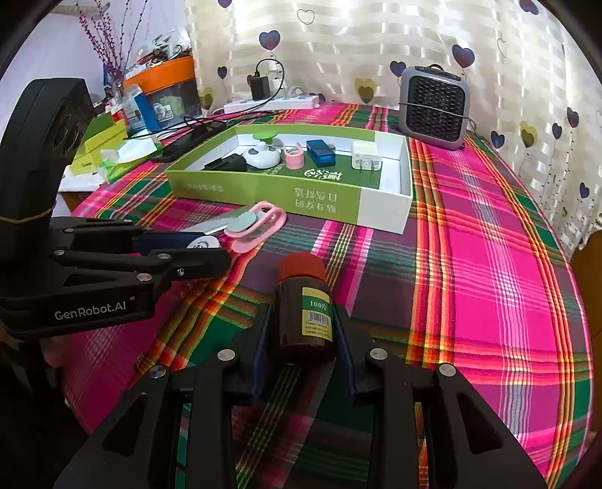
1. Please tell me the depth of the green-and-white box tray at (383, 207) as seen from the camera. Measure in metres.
0.156
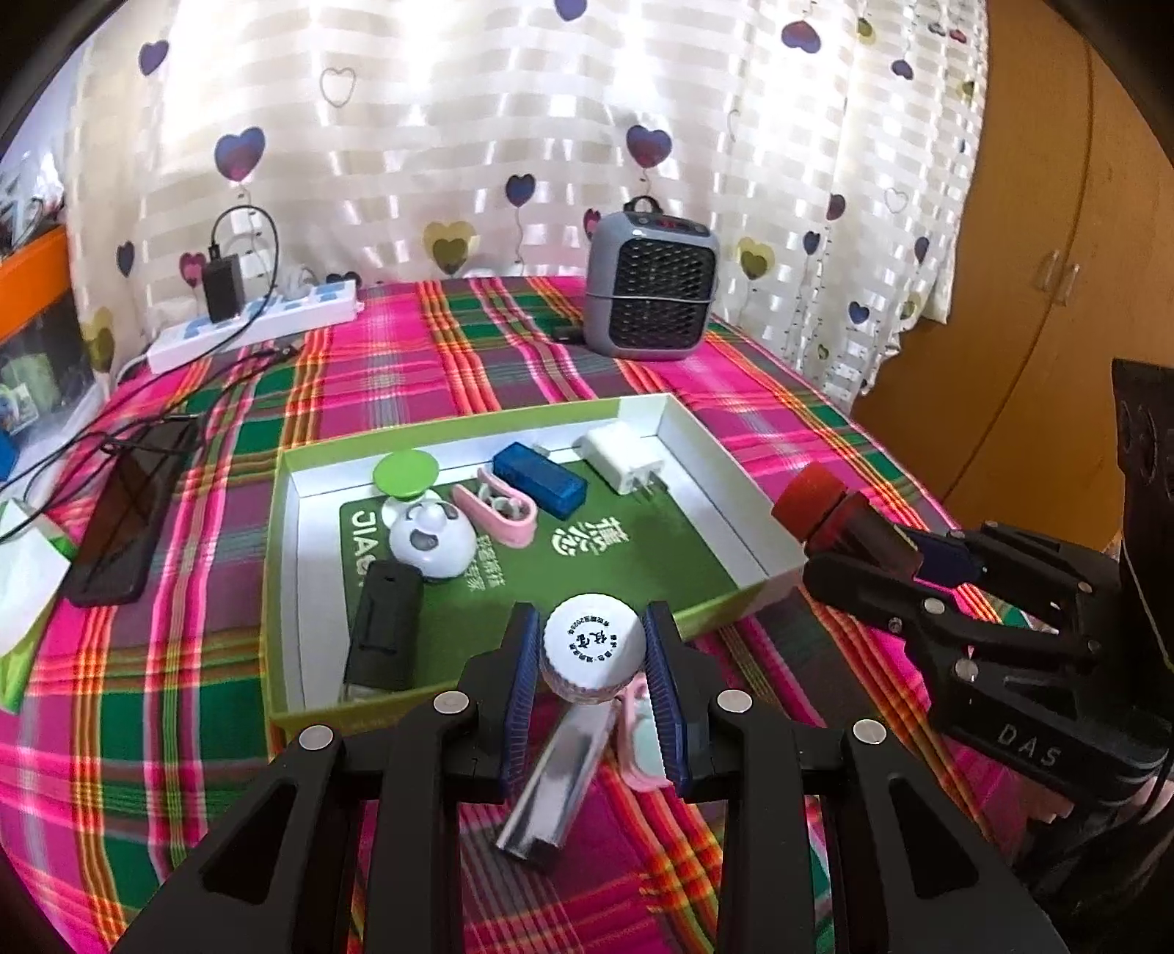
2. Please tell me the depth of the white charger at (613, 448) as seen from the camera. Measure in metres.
0.258
